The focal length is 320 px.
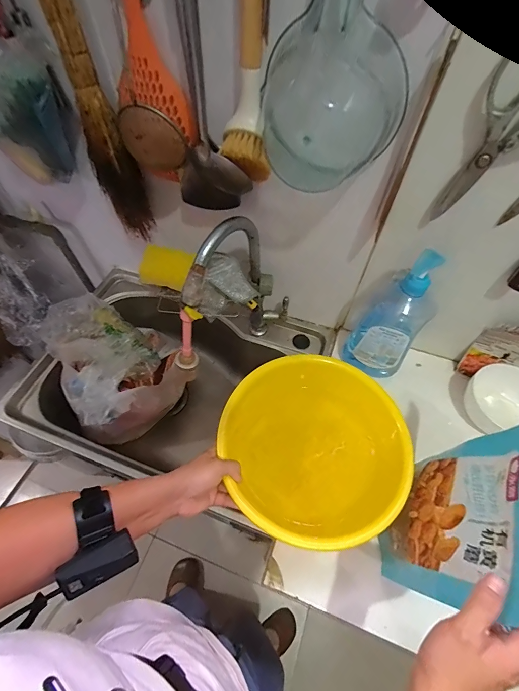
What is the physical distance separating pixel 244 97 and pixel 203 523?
1365 millimetres

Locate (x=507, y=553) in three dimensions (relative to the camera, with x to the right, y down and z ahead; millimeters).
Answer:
(242, 205, 311)

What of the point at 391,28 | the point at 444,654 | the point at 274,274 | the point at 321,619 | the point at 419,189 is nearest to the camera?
the point at 444,654

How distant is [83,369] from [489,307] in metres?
0.754

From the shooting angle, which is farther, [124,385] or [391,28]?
[124,385]

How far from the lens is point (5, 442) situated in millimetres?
1177

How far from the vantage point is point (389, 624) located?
442 mm

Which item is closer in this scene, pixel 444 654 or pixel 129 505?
pixel 444 654

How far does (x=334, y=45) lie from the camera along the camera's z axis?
326mm

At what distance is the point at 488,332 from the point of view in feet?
1.833

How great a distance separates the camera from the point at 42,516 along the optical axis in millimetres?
319

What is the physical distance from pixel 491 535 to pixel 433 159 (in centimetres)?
43.2

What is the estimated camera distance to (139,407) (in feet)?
2.143

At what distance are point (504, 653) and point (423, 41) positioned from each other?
543 mm

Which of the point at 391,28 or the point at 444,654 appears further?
the point at 391,28

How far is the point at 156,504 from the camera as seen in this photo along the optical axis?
372mm

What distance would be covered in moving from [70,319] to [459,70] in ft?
2.290

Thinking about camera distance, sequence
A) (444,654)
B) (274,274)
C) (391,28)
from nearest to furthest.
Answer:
(444,654) < (391,28) < (274,274)

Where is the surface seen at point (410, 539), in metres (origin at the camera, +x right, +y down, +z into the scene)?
(0.199, 0.259, 0.421)

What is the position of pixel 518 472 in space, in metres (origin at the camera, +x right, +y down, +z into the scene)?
(0.272, 0.136, 0.338)

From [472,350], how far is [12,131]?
81.1 cm

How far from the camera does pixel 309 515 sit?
507 mm

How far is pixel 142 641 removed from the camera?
326 millimetres
